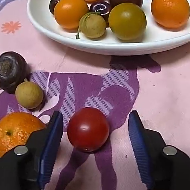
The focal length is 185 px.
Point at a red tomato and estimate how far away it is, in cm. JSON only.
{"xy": [88, 129], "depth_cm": 11.4}
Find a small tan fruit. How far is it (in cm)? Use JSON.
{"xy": [29, 94], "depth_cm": 14.4}
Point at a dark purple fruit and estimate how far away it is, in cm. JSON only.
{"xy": [10, 71], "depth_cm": 16.2}
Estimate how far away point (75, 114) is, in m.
0.123
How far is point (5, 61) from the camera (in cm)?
16.5
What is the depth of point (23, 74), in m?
0.167
